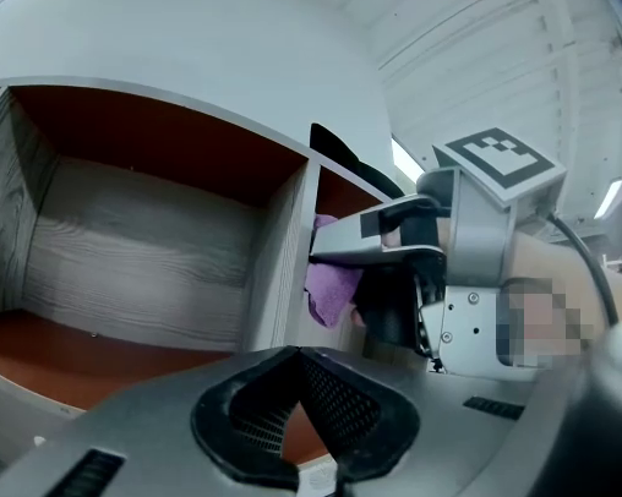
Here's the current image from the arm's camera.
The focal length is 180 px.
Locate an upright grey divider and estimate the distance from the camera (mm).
(281, 258), 150 mm
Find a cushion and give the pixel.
This photo doesn't show any cushion.
